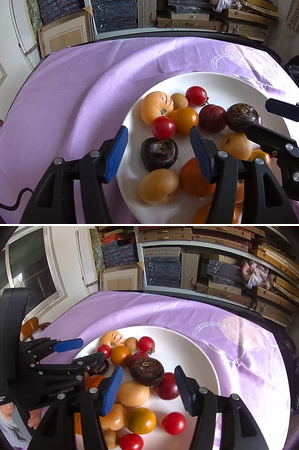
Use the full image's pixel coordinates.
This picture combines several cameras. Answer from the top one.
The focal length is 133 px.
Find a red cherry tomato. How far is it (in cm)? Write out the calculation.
Position in the image: (163, 127)
Endpoints: (163, 115), (163, 140)
Span in the image = 140 - 115 = 25 px
Real span ~ 2.7 cm
Depth = focal length * real span / span in the image = 133 * 2.7 / 25 = 14.4 cm
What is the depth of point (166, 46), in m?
0.350
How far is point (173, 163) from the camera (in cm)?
13.6
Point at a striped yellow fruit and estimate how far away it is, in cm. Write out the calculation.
Position in the image: (156, 107)
Endpoints: (140, 116), (169, 96)
Span in the image = sqrt((169 - 140)**2 + (116 - 96)**2) = 35 px
Real span ~ 4.5 cm
Depth = focal length * real span / span in the image = 133 * 4.5 / 35 = 17.1 cm
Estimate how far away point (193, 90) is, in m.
0.194
